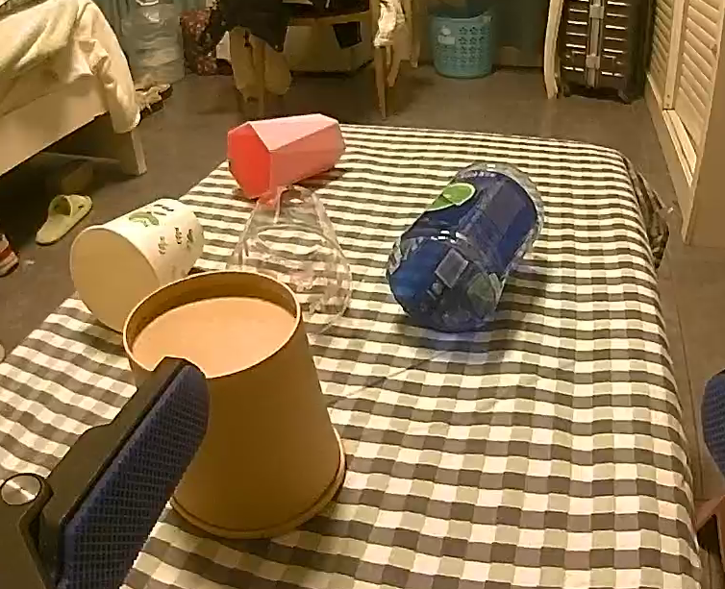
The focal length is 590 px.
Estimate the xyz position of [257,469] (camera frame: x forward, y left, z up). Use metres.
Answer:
(0.225, 0.042, -0.069)

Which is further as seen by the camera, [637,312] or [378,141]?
[378,141]

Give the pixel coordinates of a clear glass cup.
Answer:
(294,250)

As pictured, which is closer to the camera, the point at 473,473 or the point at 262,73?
the point at 473,473

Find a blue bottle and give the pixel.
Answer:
(466,245)

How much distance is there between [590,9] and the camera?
1986 mm

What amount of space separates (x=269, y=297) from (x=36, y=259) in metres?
1.450

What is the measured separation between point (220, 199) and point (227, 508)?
0.334 m

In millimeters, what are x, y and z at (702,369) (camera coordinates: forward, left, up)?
(957, -610, -159)

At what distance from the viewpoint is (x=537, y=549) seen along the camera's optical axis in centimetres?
22.3

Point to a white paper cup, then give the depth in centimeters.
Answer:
(133, 248), 33.1 centimeters

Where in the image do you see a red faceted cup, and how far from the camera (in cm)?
(284, 149), 48.2 cm

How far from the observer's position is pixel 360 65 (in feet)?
8.262

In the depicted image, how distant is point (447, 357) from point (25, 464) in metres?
0.242

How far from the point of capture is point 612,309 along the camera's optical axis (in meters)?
0.343

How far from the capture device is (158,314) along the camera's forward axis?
242mm

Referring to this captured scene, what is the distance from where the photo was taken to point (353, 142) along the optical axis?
0.598 m

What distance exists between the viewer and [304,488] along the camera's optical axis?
9.51 inches

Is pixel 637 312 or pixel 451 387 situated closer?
pixel 451 387

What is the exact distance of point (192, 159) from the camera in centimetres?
191.1

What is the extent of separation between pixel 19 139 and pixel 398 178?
4.120 ft
